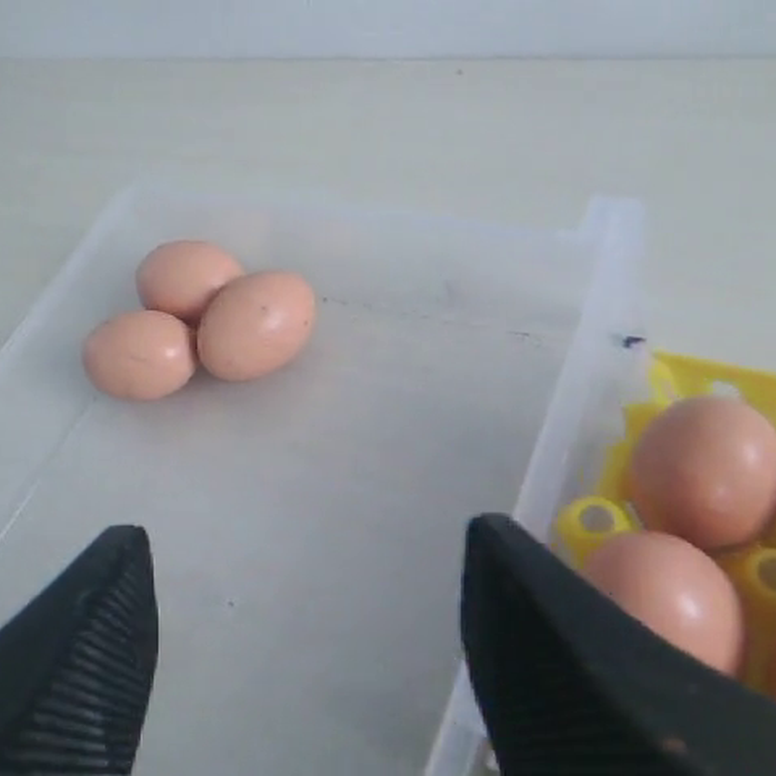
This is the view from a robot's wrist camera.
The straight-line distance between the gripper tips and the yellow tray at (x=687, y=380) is 0.204 m.
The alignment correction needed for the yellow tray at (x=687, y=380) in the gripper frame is 0.134 m right and 0.030 m down.
